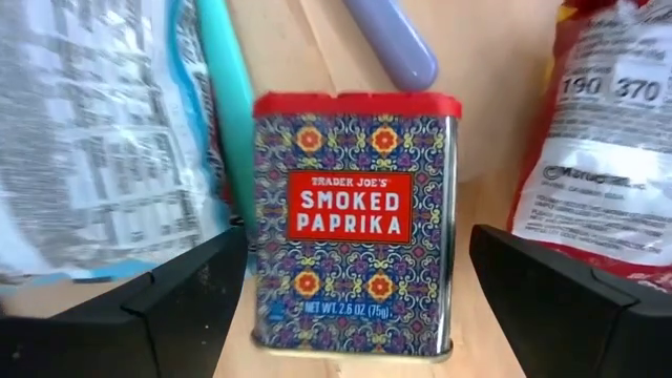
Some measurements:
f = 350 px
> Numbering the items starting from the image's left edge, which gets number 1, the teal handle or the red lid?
The teal handle
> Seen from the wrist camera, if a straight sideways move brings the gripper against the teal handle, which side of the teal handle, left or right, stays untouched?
Left
